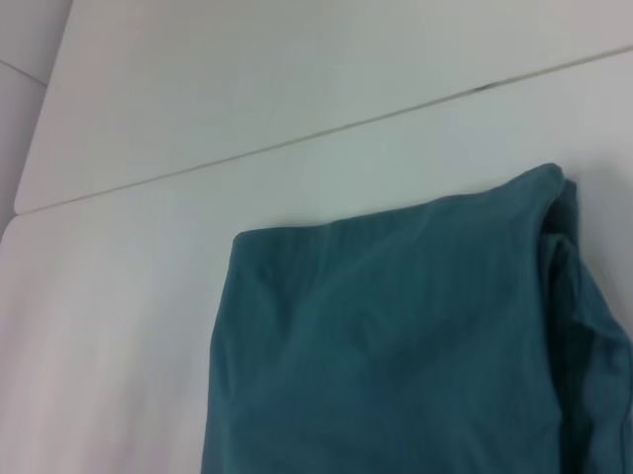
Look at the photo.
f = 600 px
Q: Could you figure out which of the blue shirt near [395, 336] and the spot at pixel [108, 355] is farther away?
A: The spot at pixel [108, 355].
Q: Is the spot at pixel [360, 379] at a shallower depth than the spot at pixel [614, 255]? Reply YES or NO.
A: NO.
Q: Which of the spot at pixel [226, 71] and the spot at pixel [563, 69] is at the front, depth-wise?
A: The spot at pixel [563, 69].
